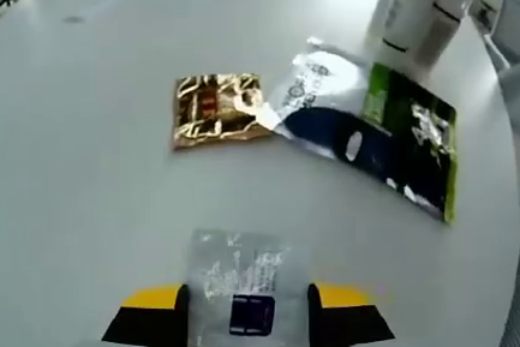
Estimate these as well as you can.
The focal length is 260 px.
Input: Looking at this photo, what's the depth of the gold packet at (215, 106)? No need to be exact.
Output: The camera is 0.17 meters from the gold packet at (215, 106).
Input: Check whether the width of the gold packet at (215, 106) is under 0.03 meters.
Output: No.
